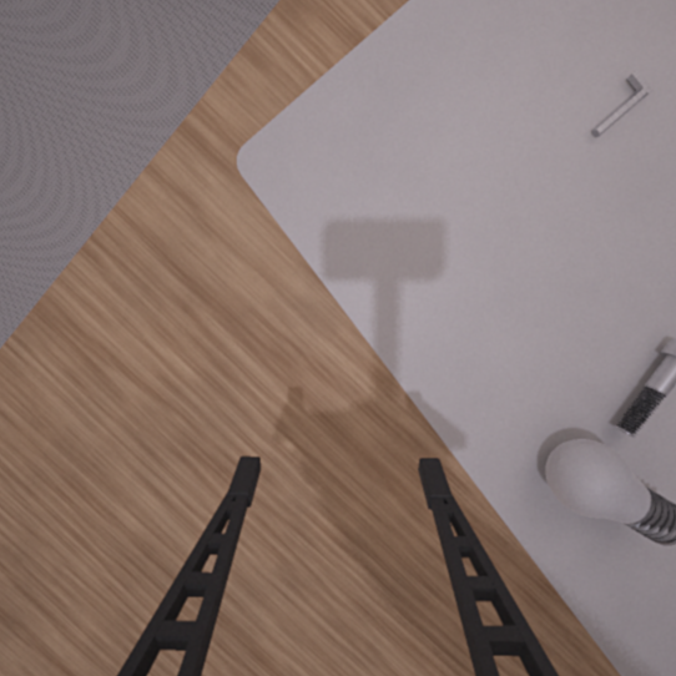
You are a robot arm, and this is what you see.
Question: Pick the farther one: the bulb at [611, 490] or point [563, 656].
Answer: point [563, 656]

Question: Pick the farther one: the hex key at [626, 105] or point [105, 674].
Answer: point [105, 674]

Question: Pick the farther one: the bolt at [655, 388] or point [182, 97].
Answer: point [182, 97]

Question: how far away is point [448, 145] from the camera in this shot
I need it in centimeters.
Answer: ~22.0 cm

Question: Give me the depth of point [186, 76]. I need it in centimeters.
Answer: ~105.1 cm

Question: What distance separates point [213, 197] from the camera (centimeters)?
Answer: ~23.4 cm

